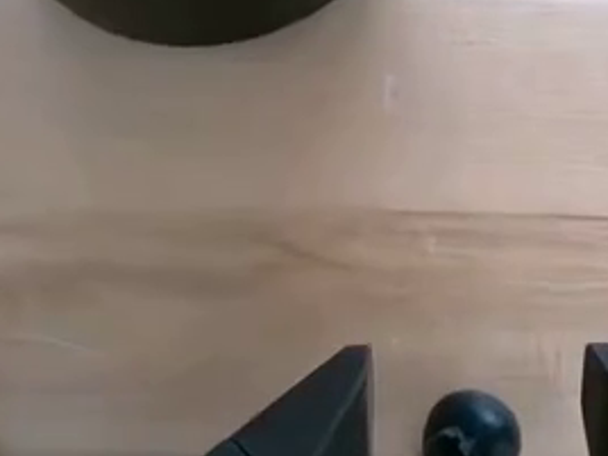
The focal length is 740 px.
Question: Could you work out the distance between pixel (416, 293) and the small dark ball located at (473, 436), in inches? Return JSON.
Answer: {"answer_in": 1}

Question: What distance is the small dark ball located at (473, 436) from the camera at, in inches? Return JSON.
Answer: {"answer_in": 4}

Question: Please tell me the depth of pixel (214, 17) as seen from the camera. Measure in inches. Return JSON.
Answer: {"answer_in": 6}

Question: is pixel (364, 110) closer than 2.3 inches to the camera
Return JSON.
Answer: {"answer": false}

Question: Which sits in front relative to the camera, pixel (416, 293) or pixel (55, 5)? Return JSON.
Answer: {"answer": "pixel (416, 293)"}

